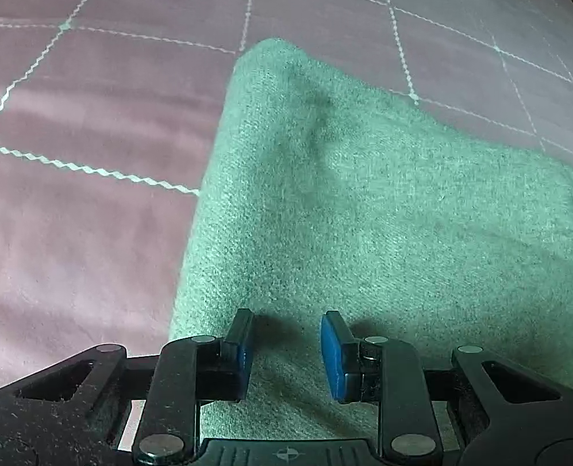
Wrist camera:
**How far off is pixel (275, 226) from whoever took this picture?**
8 in

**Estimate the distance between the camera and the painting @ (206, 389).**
not found

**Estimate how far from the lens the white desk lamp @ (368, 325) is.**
not found

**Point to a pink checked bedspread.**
(1, 165)

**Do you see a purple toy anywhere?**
nope

